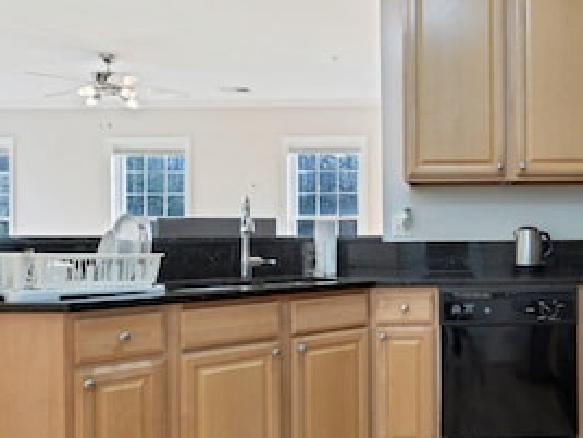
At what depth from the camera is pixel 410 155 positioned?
3.17 m

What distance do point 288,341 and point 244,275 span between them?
544 millimetres

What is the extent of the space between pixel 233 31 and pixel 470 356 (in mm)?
3716

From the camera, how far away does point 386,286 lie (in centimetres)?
296

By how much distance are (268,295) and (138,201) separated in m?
6.16

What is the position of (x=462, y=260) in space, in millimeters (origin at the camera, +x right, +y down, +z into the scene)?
(862, 208, 3369)

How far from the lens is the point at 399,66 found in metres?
3.45

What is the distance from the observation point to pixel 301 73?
6898 mm

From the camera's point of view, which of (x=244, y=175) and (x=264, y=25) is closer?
(x=264, y=25)

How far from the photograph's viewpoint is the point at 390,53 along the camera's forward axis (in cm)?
347

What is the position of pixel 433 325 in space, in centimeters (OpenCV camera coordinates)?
(62, 46, 291)

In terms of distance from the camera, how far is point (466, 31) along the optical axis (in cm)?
310

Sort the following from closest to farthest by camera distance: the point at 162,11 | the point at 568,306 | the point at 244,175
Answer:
the point at 568,306 → the point at 162,11 → the point at 244,175

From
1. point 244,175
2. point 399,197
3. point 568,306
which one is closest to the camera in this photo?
point 568,306

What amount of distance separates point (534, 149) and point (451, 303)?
82 centimetres

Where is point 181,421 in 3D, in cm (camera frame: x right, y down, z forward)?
(-35, 68, 243)

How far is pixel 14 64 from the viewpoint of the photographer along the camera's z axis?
6.98 m

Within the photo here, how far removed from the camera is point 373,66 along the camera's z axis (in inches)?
257

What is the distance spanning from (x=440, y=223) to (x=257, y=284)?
102 cm

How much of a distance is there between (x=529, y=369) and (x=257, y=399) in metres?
1.13

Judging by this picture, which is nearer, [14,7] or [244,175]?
[14,7]

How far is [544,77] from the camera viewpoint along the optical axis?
3.00 metres

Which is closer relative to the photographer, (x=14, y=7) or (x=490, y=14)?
(x=490, y=14)
